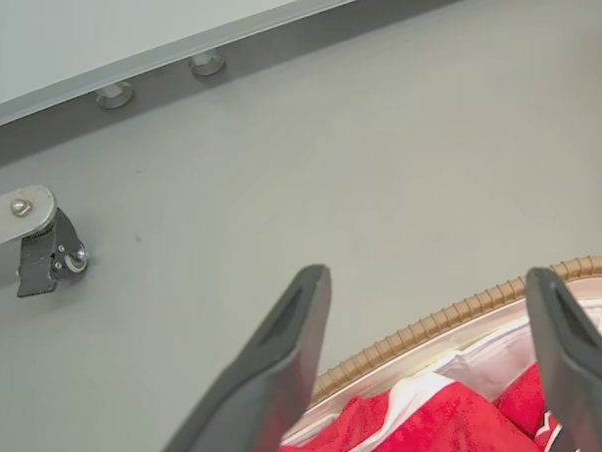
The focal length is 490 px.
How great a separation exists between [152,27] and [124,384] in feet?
1.014

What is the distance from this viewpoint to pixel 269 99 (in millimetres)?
550

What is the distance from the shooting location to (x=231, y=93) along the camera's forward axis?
565mm

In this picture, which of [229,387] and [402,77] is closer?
[229,387]

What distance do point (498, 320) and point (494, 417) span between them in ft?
0.167

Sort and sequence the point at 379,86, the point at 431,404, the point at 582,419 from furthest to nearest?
the point at 379,86, the point at 431,404, the point at 582,419

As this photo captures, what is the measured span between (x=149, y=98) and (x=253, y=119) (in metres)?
0.124

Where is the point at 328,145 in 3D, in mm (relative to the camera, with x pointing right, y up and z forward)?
(29, 82, 504)

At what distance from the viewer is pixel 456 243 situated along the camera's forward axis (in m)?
0.420

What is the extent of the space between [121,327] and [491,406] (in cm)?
32.5

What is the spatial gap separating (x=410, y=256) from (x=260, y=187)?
0.163 m

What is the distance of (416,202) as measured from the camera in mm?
450

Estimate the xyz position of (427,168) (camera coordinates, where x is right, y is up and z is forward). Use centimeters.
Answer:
(12.3, 5.8, 46.7)

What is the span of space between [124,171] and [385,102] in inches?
10.74

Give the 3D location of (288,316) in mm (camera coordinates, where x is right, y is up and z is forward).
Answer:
(-2, -17, 96)

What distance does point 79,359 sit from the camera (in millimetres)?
440

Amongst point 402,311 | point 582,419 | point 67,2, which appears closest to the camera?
point 582,419

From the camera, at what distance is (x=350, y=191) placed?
18.56 inches

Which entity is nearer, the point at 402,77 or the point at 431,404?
the point at 431,404

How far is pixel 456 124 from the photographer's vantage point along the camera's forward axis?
0.487 meters

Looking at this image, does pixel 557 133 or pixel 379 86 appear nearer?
pixel 557 133

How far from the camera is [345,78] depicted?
546 millimetres

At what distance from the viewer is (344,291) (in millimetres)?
420
